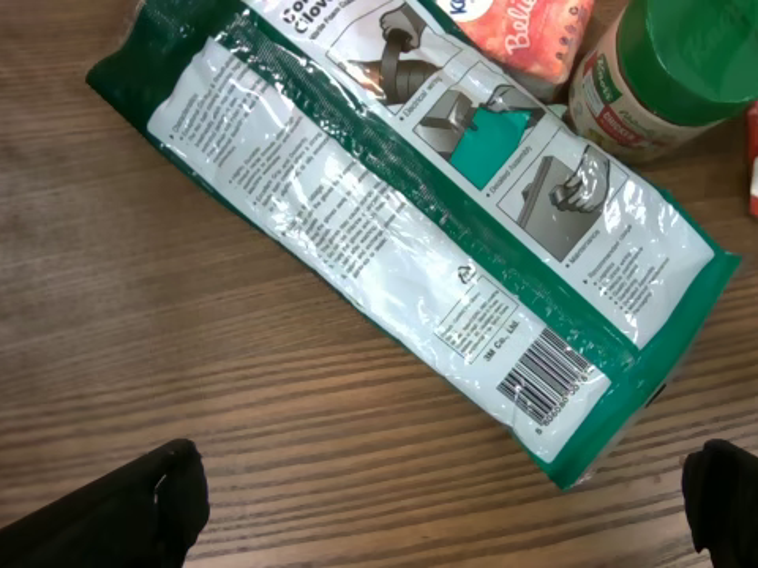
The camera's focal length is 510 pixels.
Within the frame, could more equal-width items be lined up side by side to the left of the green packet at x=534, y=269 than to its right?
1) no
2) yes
2
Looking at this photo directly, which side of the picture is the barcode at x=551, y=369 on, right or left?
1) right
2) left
1
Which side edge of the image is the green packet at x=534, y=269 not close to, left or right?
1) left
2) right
1
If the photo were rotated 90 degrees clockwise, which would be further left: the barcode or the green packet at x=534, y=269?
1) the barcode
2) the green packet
1
